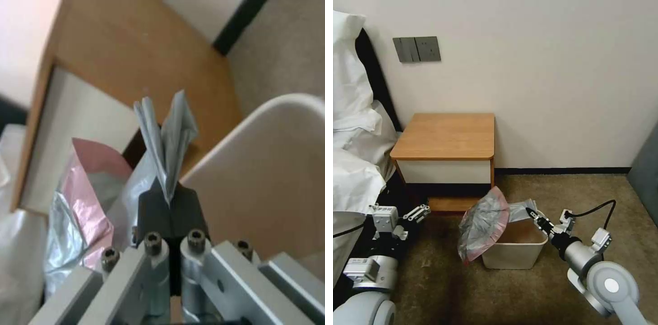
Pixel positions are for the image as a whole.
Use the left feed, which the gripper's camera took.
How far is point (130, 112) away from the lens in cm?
35.3

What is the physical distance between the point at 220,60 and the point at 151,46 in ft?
0.969

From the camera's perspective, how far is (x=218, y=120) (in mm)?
495

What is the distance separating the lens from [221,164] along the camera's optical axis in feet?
0.769

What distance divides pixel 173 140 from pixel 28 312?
529 millimetres

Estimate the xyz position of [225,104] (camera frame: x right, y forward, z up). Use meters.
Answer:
(0.156, 0.553, 0.109)

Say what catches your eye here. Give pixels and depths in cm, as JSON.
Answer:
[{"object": "trash can", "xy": [292, 153], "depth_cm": 22.4}, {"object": "pinched bag", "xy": [166, 144], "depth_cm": 12.6}]

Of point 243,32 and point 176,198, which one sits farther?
point 243,32

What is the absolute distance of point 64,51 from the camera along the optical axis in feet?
0.956

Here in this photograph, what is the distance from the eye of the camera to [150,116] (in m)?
0.128

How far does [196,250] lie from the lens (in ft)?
0.304

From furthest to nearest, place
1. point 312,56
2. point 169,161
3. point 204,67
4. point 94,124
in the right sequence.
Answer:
point 204,67 > point 312,56 > point 94,124 > point 169,161

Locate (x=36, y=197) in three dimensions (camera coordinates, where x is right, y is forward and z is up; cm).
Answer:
(-28.7, 48.0, -5.9)

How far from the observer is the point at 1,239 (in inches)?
20.60

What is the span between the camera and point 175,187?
0.426 feet

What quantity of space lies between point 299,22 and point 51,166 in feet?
1.898

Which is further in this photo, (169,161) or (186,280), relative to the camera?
(169,161)

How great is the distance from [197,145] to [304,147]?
0.210 m
